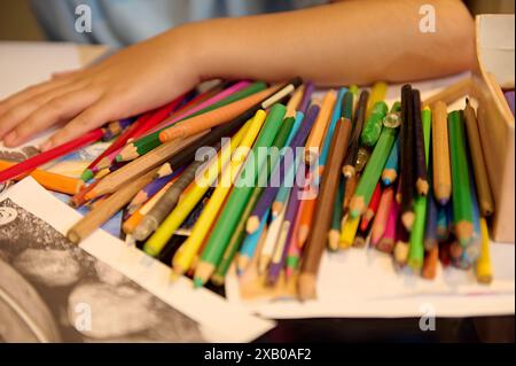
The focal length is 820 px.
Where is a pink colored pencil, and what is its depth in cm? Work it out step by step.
Location: (204, 104)
Edge pixels: (149, 132), (249, 82)
Size in the image = sqrt((249 - 149)^2 + (132 - 82)^2) = 112 px
Actual size: about 10.5 cm
Distance from the camera = focal length * actual size / size in the image = 820 * 10.5 / 112 = 76.9 cm
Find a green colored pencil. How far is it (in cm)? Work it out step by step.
Location: (237, 197)
Edge pixels: (196, 285), (281, 106)
Size in the image = sqrt((281 - 196)^2 + (285 - 106)^2) = 198 px
Actual size: about 14.2 cm
Distance from the camera = focal length * actual size / size in the image = 820 * 14.2 / 198 = 58.8 cm
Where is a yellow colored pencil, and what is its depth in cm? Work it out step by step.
Location: (217, 199)
Edge pixels: (176, 274), (263, 111)
Size in the image = sqrt((263 - 176)^2 + (274 - 111)^2) = 185 px
Actual size: about 13.3 cm
Distance from the camera = focal length * actual size / size in the image = 820 * 13.3 / 185 = 59.0 cm
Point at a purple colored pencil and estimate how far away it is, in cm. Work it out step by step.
Location: (280, 171)
Edge pixels: (248, 232), (317, 106)
Size in the image = sqrt((317 - 248)^2 + (232 - 106)^2) = 144 px
Actual size: about 10.5 cm
Distance from the camera = focal length * actual size / size in the image = 820 * 10.5 / 144 = 59.8 cm
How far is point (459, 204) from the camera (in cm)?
56.8
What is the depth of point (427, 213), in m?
0.570
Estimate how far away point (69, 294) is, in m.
0.569
